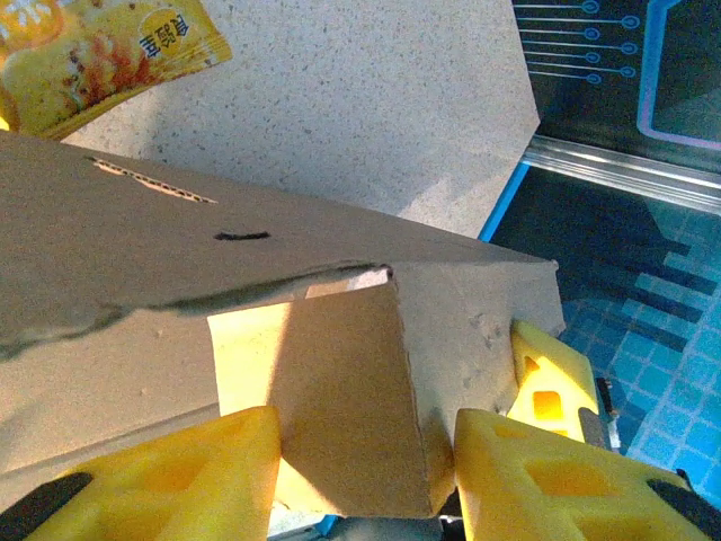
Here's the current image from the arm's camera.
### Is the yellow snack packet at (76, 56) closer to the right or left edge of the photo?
left

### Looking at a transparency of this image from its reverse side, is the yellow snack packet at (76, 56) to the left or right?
right

